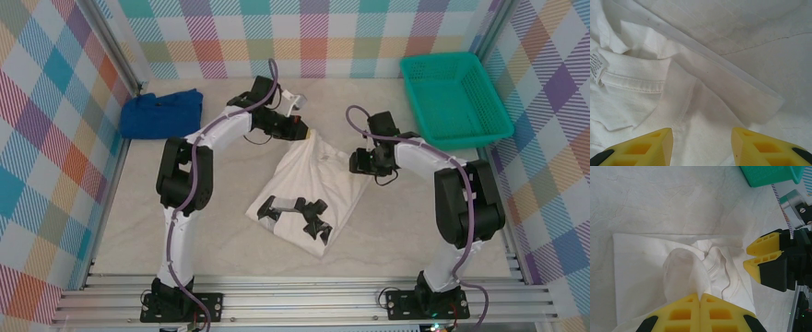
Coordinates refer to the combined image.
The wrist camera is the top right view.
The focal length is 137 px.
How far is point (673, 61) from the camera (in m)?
0.120
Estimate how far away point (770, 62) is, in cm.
10.8
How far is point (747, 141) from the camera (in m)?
0.069
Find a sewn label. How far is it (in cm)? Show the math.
Position in the image: (597, 69)
Endpoints: (599, 53), (599, 81)
Size in pixels = 81 − 53 = 28 px
Actual size ≈ 2.5 cm
Distance = focal length × actual size / size in pixels = 137 × 2.5 / 28 = 12.2 cm
